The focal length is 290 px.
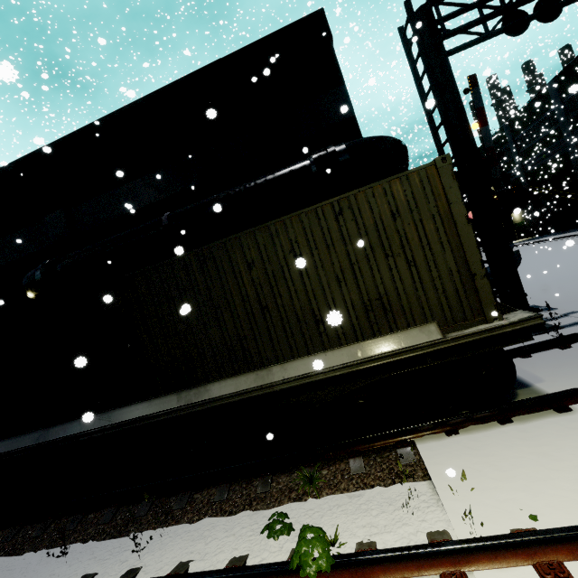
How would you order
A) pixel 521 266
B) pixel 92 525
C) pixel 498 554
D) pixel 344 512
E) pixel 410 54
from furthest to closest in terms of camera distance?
pixel 521 266 > pixel 410 54 > pixel 92 525 > pixel 344 512 > pixel 498 554

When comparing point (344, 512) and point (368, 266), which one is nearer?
point (344, 512)

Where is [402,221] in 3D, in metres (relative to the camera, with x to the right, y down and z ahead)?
(1.80, -1.07, 4.60)

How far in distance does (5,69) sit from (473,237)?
17.5ft

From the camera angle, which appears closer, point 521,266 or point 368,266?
point 368,266

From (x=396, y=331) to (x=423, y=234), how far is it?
5.24 feet

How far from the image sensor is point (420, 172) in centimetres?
450

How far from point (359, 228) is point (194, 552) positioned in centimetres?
512

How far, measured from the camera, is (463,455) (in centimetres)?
392

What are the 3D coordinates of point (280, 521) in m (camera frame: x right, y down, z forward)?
(-0.11, 3.04, 3.78)

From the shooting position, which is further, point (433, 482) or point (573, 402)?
point (573, 402)

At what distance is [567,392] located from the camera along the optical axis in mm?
4281

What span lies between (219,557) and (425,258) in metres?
4.94

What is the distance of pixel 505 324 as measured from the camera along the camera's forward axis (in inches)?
165

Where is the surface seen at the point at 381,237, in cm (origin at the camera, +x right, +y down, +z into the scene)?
(149, -82, 465)

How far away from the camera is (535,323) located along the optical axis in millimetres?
4125

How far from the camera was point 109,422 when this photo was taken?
5512 mm

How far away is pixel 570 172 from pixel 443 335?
128 feet

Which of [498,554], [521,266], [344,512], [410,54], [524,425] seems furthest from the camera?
[521,266]

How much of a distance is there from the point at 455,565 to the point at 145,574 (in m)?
3.65

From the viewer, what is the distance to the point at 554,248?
23.0m

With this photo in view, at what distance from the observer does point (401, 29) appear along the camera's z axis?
8102mm

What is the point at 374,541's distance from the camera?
3.13 m
